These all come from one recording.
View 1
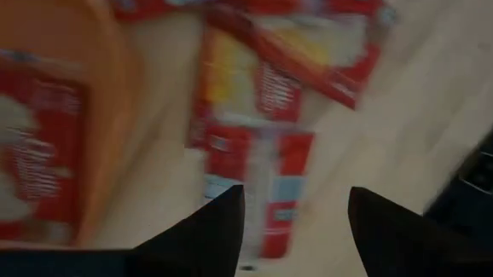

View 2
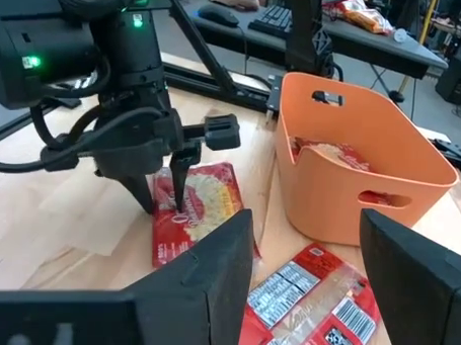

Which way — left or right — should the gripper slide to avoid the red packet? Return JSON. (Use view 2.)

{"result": "left"}

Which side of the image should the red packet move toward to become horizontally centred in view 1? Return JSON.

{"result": "right"}

